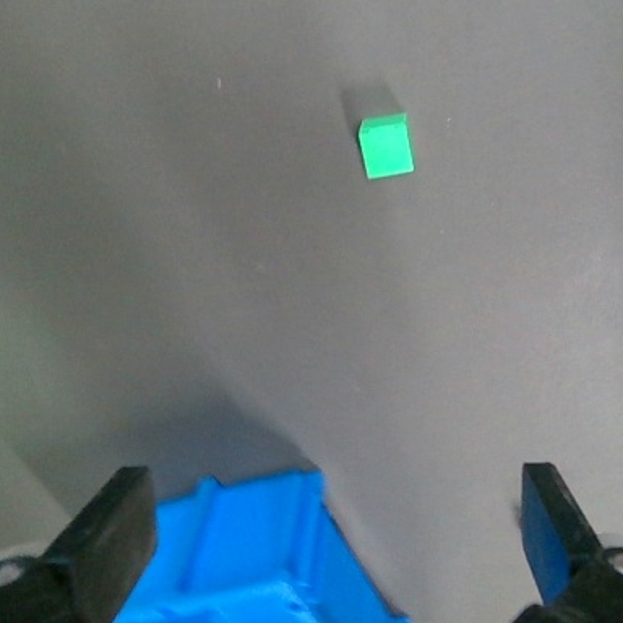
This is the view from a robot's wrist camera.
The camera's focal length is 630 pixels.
<question>Euclidean distance, fingertips → the green cube @ x=383, y=135 (millimetres)? Answer in JSON.</question>
<answer>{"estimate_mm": 335}</answer>
